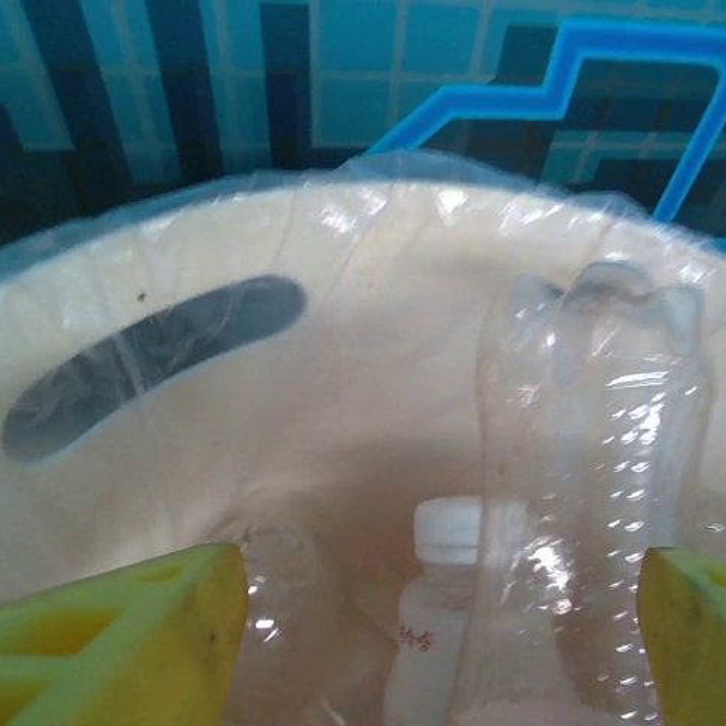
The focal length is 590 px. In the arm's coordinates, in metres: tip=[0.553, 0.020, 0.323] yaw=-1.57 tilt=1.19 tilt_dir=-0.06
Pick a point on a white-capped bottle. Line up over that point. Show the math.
White-capped bottle: pixel (440, 605)
Going straight down, the gripper lands at: (386, 708)
Offset right in the image: about 0.014 m
Offset up in the image: about 0.027 m
Image right, in the arm's axes = (cos(yaw), sin(yaw)) = (cos(-1.57), sin(-1.57)) = (0.001, -1.000)
Image up, in the arm's axes = (-sin(yaw), cos(yaw)) = (1.000, 0.001)
Move = offset right * image right + offset up * image up = 0.014 * (0.001, -1.000) + 0.027 * (1.000, 0.001) = (0.027, -0.014) m
New position = tip + move = (0.553, 0.020) + (0.027, -0.014) = (0.580, 0.006) m
Distance to move = sqrt(0.027^2 + (-0.014)^2) = 0.030 m
Lined up before the move (within 0.02 m)? 0.030 >= 0.02, so no
